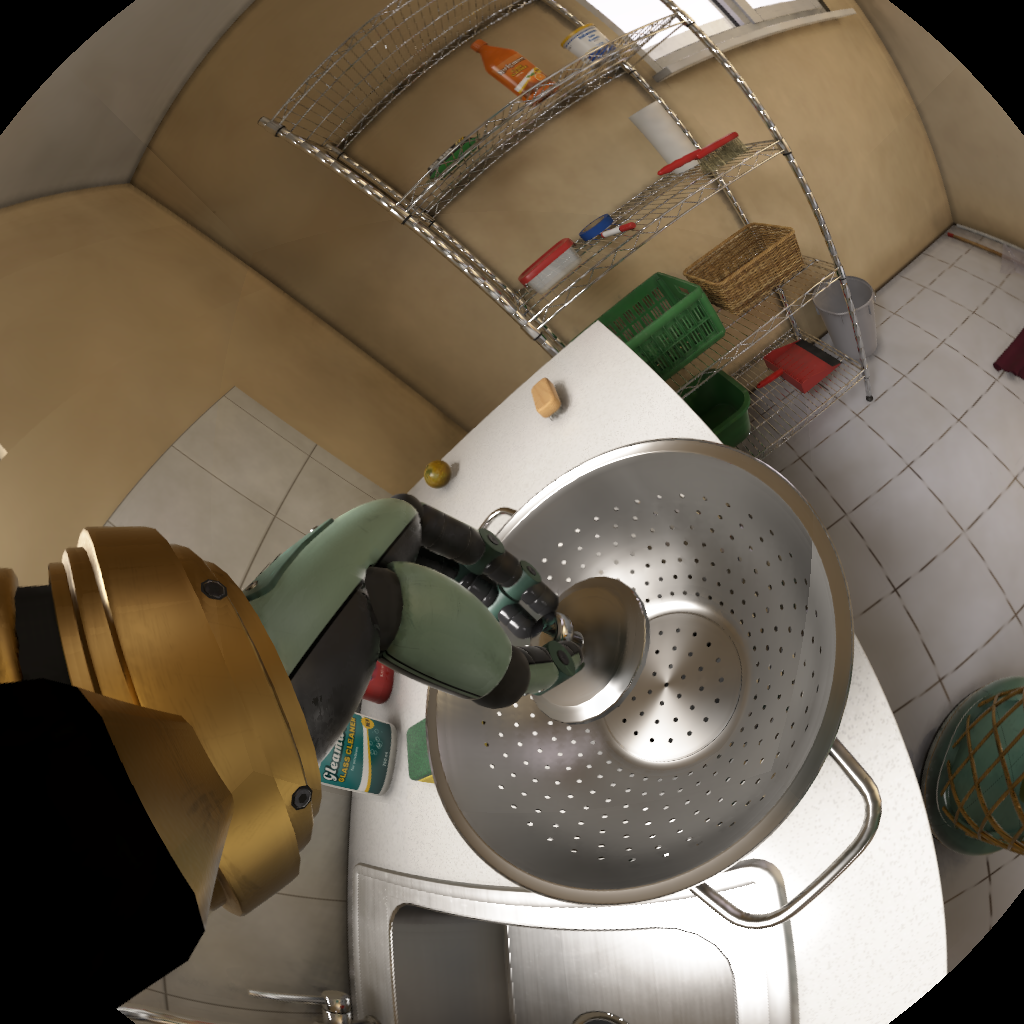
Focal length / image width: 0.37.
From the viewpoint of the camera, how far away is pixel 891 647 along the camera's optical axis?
601 mm

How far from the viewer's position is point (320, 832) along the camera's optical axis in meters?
0.347

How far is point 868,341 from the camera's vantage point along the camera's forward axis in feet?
3.026

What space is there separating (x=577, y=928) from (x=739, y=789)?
0.178 meters

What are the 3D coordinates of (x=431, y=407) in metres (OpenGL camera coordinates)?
(-0.299, 0.388, -1.364)

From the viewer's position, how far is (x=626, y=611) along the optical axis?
14.4 cm

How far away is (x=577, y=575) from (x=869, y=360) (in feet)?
5.493

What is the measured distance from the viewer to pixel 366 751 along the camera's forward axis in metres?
0.379

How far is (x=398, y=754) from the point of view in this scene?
406 mm

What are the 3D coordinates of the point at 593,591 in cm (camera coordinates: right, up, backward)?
(3.6, -3.5, -16.4)

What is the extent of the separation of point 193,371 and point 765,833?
3.331 ft

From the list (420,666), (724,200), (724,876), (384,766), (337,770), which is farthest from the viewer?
(724,200)

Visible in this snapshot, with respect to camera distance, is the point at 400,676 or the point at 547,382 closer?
the point at 400,676

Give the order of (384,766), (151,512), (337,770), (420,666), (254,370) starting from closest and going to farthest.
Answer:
(420,666) < (337,770) < (384,766) < (151,512) < (254,370)

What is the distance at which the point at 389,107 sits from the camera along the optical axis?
0.649m

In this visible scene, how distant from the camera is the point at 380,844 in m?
0.328

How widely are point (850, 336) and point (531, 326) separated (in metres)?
1.289

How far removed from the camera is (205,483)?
519mm

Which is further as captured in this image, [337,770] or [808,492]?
[808,492]

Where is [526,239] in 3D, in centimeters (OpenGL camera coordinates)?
(4.6, 86.7, -100.5)

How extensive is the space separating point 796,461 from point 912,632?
0.729m

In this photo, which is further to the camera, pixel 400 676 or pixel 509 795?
pixel 400 676

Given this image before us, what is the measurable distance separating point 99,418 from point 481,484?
2.373 feet
